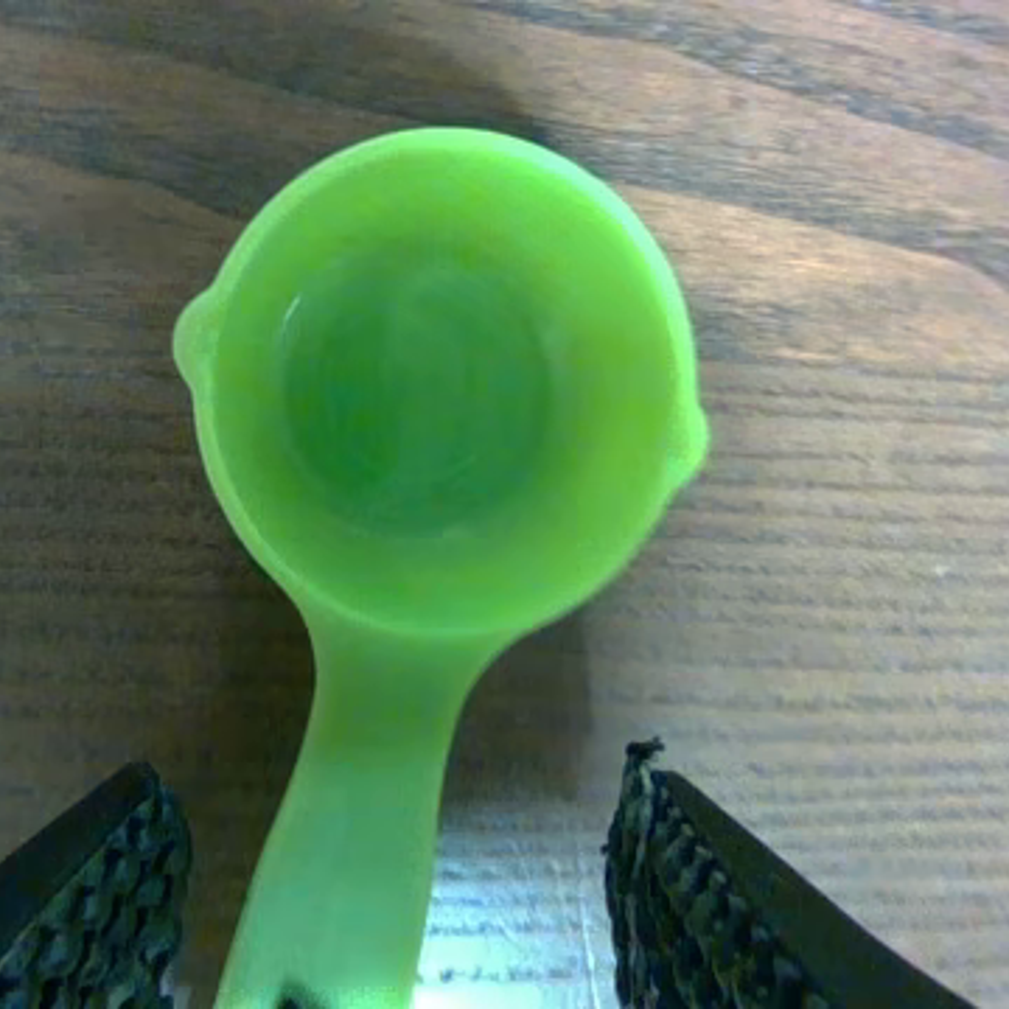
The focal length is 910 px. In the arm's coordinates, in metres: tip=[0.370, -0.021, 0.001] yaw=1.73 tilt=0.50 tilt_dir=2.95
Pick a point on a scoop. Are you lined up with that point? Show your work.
Scoop: at (438, 351)
Spot straight below the gripper: (396, 827)
Error right in the picture ≈ 0.005 m
Error up in the picture ≈ 0.051 m
Picture right, in the arm's axes = (cos(yaw), sin(yaw)) = (cos(1.73), sin(1.73)) = (-0.159, 0.987)
Picture up, in the arm's axes = (-sin(yaw), cos(yaw)) = (-0.987, -0.159)
Move = error right × picture right + error up × picture up = 0.005 × (-0.159, 0.987) + 0.051 × (-0.987, -0.159) = (-0.051, -0.003) m
Target = tip + move = (0.370, -0.021) + (-0.051, -0.003) = (0.319, -0.024) m
Length of the move = √((-0.051)² + (-0.003)²) = 0.051 m
Lined up (within 0.02 m)? 0.051 ≥ 0.02, so no
